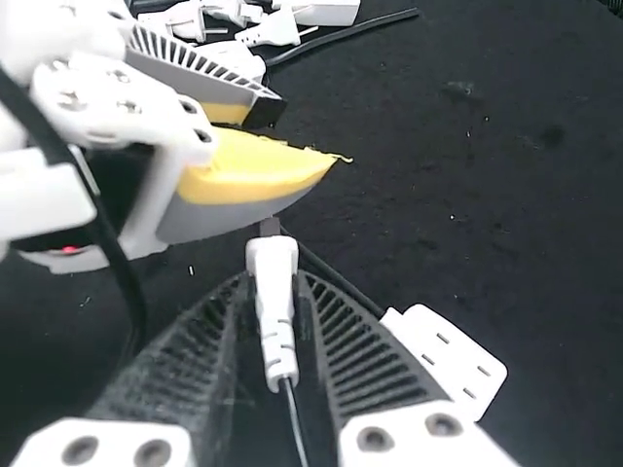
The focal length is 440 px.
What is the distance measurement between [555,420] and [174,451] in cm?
20.1

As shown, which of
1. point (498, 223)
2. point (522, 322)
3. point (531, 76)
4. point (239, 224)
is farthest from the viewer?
point (531, 76)

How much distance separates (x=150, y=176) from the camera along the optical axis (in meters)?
0.10

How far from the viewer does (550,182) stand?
268mm

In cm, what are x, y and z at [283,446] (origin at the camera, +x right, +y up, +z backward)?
(-0.9, -9.2, -18.5)

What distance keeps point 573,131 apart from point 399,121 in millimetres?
119

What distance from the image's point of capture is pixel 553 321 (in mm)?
228

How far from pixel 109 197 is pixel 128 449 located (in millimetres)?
52

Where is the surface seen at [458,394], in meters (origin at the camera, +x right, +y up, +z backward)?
(0.063, -0.070, -0.184)

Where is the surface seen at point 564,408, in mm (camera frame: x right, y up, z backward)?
(122, -86, -209)

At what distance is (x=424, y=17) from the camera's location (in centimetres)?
31.8

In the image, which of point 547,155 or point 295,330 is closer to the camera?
point 295,330

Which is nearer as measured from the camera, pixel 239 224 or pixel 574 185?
pixel 239 224

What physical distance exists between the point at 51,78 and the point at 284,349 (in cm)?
8.1

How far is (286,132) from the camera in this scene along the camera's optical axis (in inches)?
10.08

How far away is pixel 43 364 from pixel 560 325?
244 millimetres

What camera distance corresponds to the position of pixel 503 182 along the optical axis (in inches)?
10.36

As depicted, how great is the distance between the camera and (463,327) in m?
0.22

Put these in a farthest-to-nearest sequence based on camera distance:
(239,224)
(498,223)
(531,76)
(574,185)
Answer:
(531,76), (574,185), (498,223), (239,224)

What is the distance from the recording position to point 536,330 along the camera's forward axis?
0.738 feet

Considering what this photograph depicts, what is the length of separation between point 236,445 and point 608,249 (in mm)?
227

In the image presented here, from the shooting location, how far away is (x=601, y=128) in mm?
295
